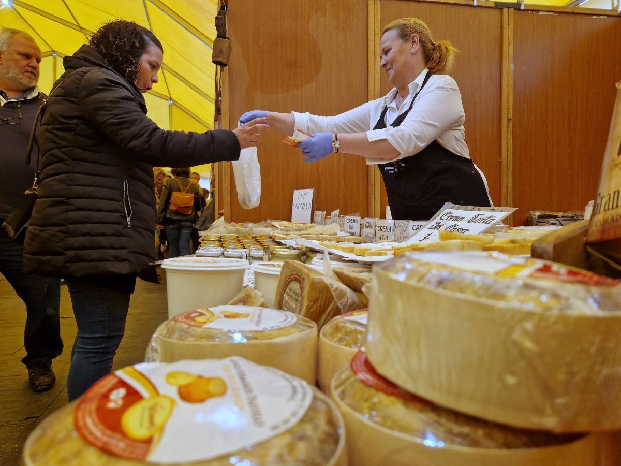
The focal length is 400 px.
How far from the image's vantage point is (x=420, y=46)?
6.84 feet

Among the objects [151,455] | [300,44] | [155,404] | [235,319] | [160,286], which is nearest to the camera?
[151,455]

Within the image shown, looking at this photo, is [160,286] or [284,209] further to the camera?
[160,286]

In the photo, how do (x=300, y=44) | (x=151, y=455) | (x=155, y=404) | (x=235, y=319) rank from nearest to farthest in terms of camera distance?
(x=151, y=455), (x=155, y=404), (x=235, y=319), (x=300, y=44)

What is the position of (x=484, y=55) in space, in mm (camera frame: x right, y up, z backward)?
(1699, 1734, -3941)

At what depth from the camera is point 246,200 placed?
274 cm

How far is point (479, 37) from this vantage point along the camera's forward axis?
392 centimetres

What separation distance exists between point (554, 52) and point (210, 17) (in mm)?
4207

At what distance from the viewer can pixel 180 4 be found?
18.4 feet

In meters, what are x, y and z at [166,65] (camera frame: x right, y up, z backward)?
(-3.37, 3.91, -9.41)

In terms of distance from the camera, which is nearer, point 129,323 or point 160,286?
point 129,323

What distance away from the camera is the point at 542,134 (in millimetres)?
4062

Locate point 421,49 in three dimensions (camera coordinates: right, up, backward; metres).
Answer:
(0.58, 0.95, -2.09)

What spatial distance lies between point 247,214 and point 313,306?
308 cm

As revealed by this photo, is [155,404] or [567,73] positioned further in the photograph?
[567,73]

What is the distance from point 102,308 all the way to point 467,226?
1.31 metres

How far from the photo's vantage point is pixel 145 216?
1.54 meters

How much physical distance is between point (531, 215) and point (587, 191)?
0.95 meters

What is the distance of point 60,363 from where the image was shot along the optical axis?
2818mm

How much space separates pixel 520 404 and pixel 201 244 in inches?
74.8

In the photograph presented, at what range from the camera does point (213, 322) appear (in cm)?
61

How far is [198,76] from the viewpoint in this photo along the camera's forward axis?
27.7 feet

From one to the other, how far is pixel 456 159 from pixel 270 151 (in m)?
2.06
